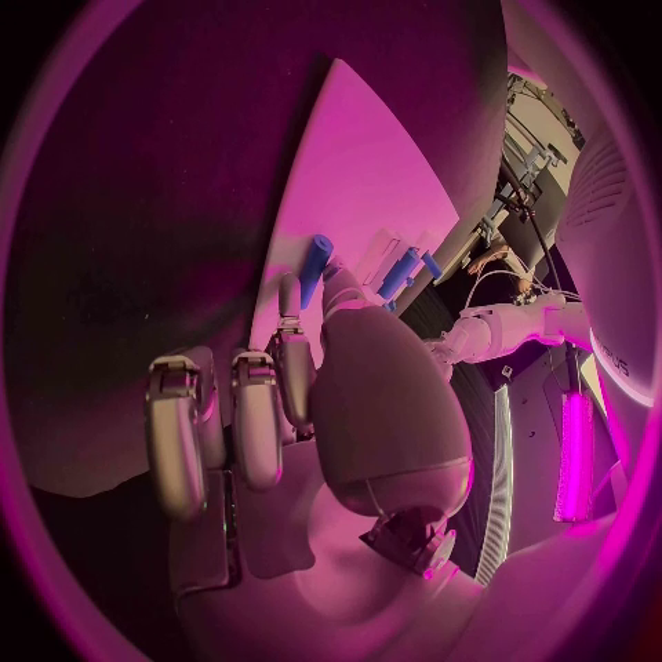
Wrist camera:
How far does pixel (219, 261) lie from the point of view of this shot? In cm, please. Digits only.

9.0

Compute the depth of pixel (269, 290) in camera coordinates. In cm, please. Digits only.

12.5

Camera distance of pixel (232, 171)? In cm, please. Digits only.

6.1

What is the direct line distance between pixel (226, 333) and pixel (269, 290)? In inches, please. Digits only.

1.9

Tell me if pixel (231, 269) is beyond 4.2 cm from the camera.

Yes

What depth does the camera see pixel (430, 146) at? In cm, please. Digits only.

10.9

